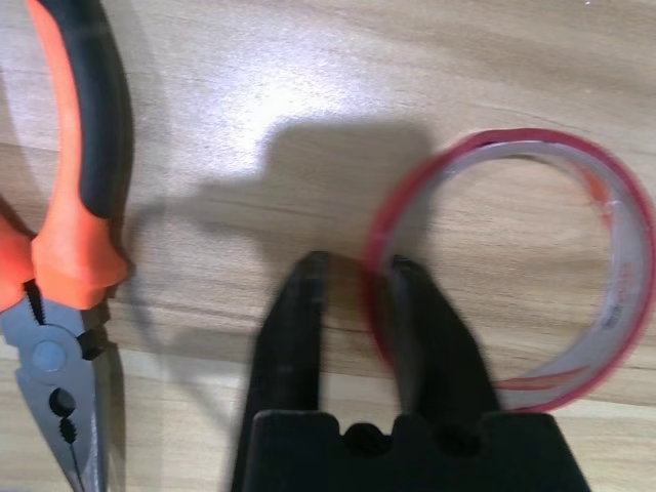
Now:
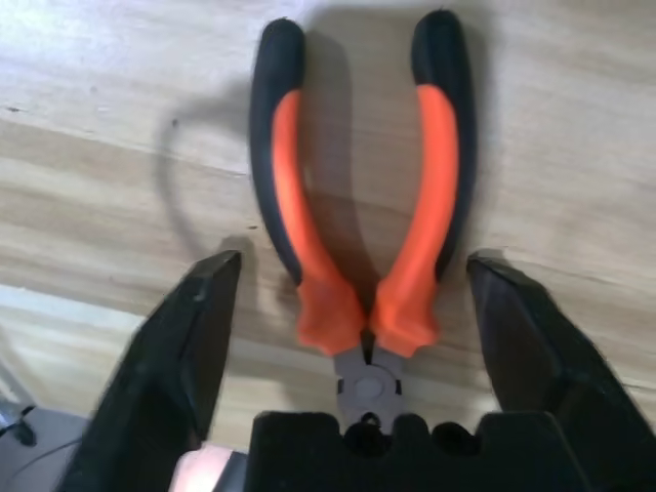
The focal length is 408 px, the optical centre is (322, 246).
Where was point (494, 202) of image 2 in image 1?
[164, 131]
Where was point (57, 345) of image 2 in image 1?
out of view
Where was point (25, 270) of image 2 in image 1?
out of view
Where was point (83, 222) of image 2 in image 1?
out of view
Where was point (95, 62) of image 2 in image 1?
out of view
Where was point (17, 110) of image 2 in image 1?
out of view
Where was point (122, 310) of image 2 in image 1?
out of view
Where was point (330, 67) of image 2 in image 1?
out of view
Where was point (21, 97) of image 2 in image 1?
out of view
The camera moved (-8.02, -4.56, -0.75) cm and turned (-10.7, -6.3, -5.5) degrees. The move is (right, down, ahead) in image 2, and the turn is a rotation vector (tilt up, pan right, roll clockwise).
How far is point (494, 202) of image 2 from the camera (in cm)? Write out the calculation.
Same point in image 1: (164, 131)
Lens distortion: small
With the camera's turn undone = (164, 131) rotated by (10.7, 6.3, 5.5) degrees = (220, 35)
Parallax in x = 220 − 494 = -274 px
Pixels from centre = 220 − 322 = -102 px
Depth = (focal length × move right − pixels from centre × move ahead) / parallax = (408 × (-8.02) − (-102) × (-0.75)) / (-274) = (-3272.16 − 76.5) / (-274) = -3348.66 / (-274) = 12.2 cm
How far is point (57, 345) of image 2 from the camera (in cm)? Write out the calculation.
Same point in image 1: out of view, so can't triangulate
Depth ≈ 15.1 cm
